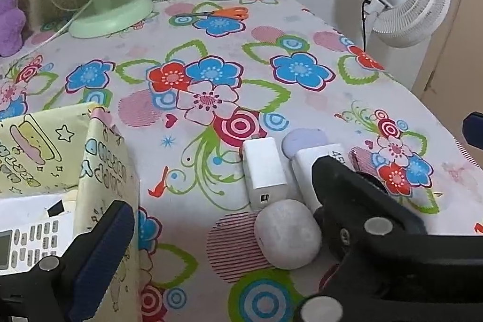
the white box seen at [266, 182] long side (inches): 2.0
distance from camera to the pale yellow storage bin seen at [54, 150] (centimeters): 18.7
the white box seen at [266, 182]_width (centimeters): 2.9
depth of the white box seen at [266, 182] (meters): 0.205
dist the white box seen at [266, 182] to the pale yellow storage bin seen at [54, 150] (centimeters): 16.0
